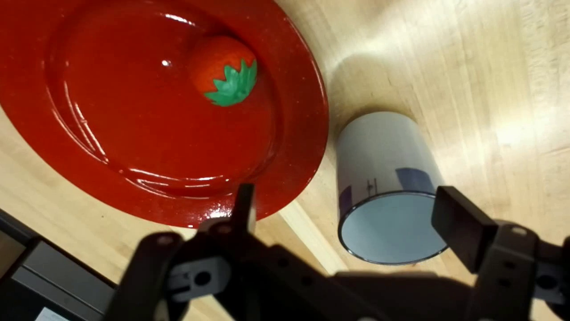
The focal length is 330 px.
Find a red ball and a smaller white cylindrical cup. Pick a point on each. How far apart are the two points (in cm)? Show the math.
Red ball: pixel (222, 70), depth ≈ 20.4 cm
Smaller white cylindrical cup: pixel (378, 154), depth ≈ 21.0 cm
Gap across the image ≈ 11.2 cm
Depth gap = 21.0 − 20.4 = 0.6 cm
Total distance = √(gap across the image² + depth gap²) = √(11.2² + 0.6²) = 11.2 cm
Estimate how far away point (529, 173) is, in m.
0.29
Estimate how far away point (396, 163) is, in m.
0.20
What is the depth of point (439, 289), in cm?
8.9
